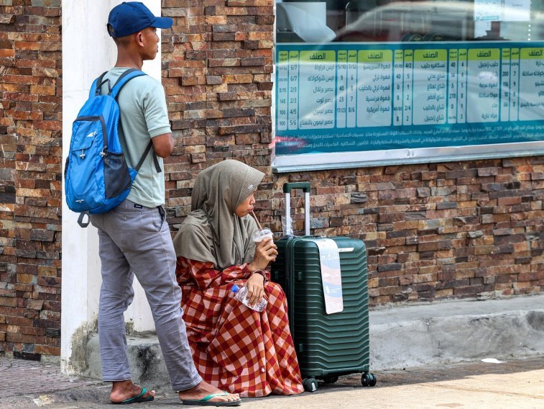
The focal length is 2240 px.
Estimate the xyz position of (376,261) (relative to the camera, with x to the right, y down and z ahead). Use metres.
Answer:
(0.66, 0.36, 14.16)

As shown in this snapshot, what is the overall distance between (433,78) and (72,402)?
429 cm

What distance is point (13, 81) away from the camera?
12452 mm

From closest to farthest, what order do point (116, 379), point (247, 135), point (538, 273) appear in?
1. point (116, 379)
2. point (247, 135)
3. point (538, 273)

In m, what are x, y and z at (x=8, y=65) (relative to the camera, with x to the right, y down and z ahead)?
(-1.46, -0.77, 12.45)

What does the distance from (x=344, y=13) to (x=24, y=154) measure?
95.6 inches

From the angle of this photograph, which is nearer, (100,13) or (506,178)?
(100,13)

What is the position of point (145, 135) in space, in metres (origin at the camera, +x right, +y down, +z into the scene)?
(-0.59, -0.32, 10.42)

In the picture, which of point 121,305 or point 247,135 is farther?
point 247,135

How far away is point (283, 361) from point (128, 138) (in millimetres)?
1827

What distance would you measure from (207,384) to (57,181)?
1853 millimetres

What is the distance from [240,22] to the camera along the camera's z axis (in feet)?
42.2

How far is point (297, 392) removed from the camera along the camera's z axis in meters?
11.6

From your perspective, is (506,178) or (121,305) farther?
(506,178)

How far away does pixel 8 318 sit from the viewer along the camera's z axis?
42.0 feet

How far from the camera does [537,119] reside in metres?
15.4

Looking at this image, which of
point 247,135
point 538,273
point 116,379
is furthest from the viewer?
point 538,273

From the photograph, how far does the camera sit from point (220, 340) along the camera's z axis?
37.5 ft

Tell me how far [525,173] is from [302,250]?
150 inches

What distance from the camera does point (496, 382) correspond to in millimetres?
12626

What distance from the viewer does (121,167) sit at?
10155mm

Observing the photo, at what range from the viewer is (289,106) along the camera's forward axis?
13.5 metres

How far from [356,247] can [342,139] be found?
1839 mm
